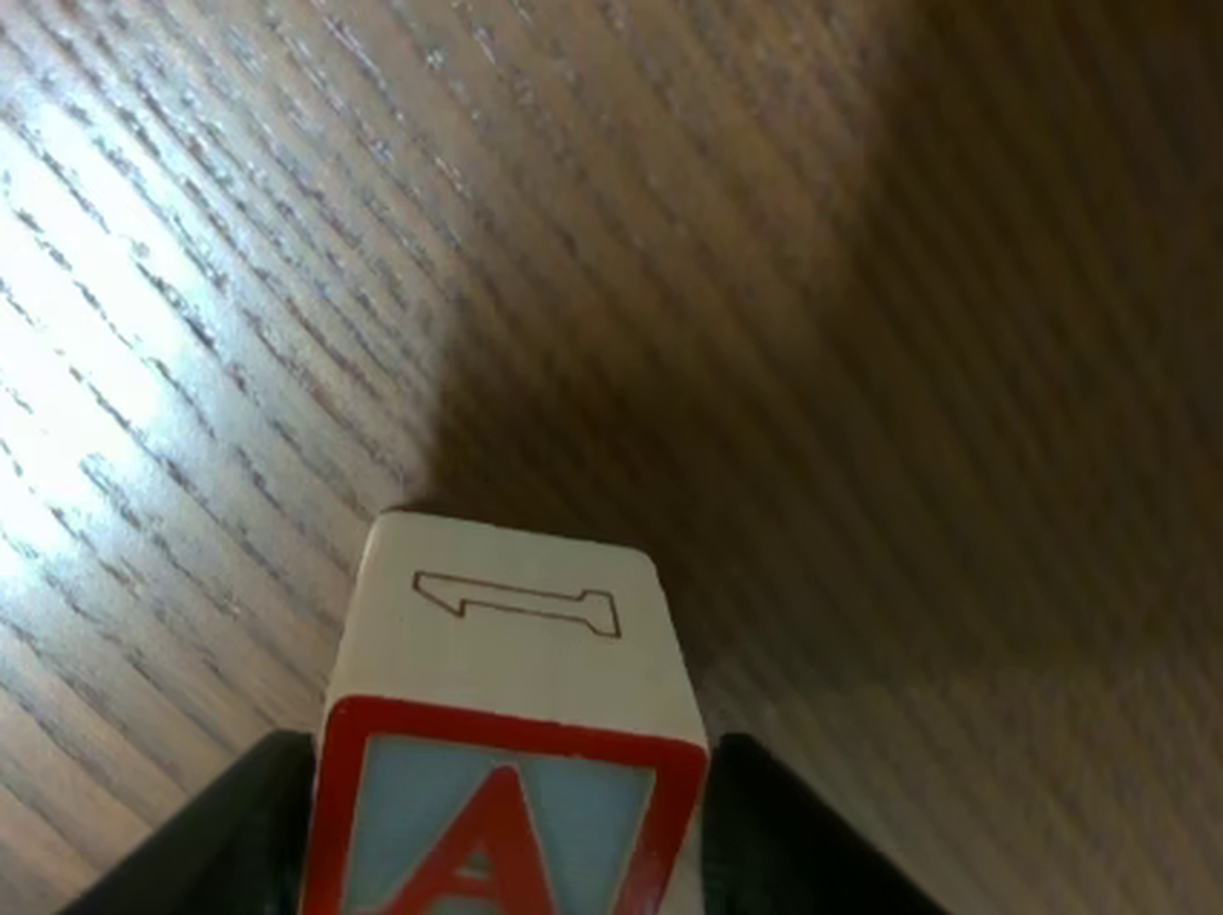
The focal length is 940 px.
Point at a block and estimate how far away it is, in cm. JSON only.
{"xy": [510, 740], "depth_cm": 7.2}
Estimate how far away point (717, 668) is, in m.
0.106
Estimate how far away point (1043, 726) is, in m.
0.110
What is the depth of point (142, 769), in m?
0.111
